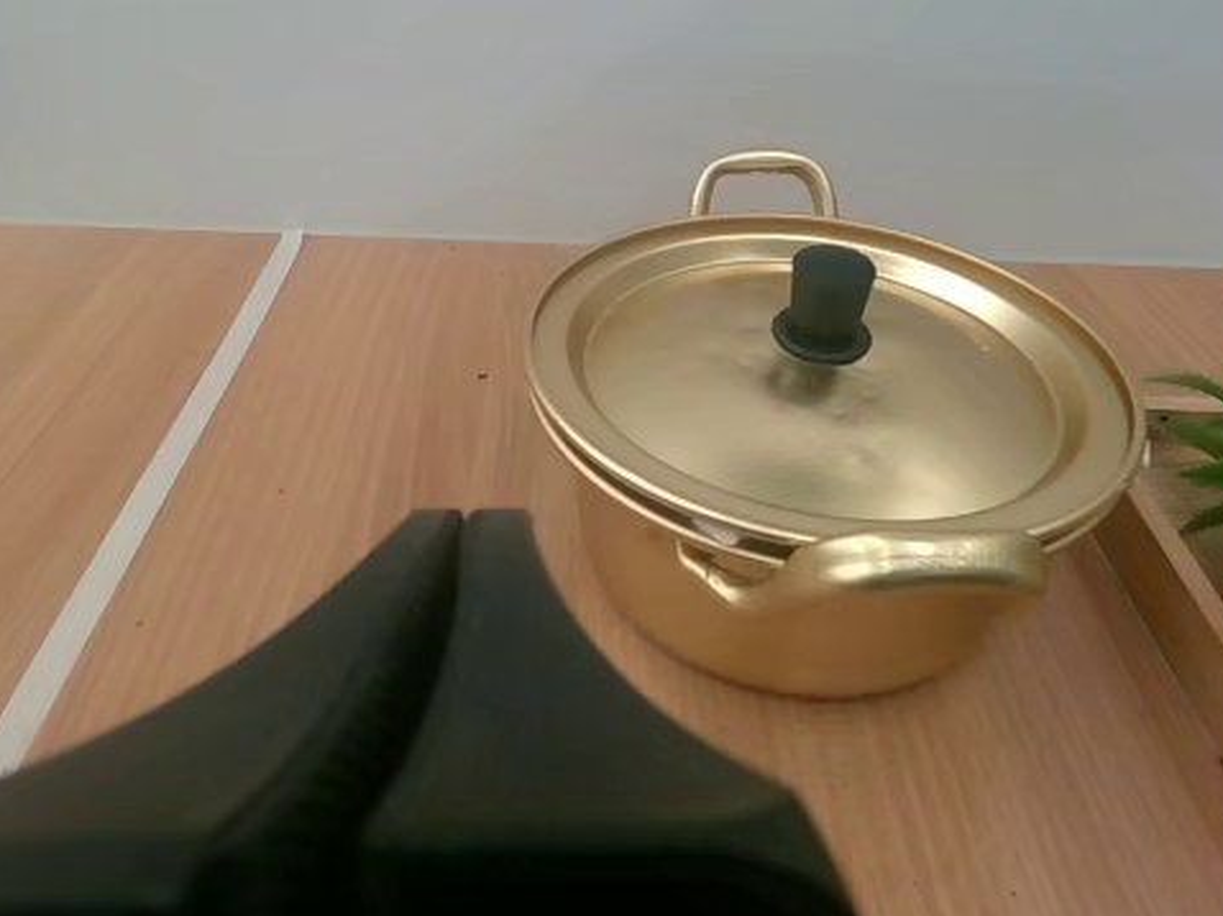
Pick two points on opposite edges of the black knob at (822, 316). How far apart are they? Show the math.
Actual size ~ 3.3 cm
Edge pixels: (817, 364), (830, 247)
Size in pixels = sqrt((830 - 817)**2 + (364 - 247)**2) = 118 px
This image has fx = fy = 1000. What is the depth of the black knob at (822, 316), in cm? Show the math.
Distance = focal length * actual size / size in pixels = 1000 * 3.3 / 118 = 28.0 cm
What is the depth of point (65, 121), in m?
0.468
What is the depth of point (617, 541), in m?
0.266
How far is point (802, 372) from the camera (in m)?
0.279
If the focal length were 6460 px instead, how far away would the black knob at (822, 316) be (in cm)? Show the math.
Distance = focal length * actual size / size in pixels = 6460 * 3.3 / 118 = 180.7 cm
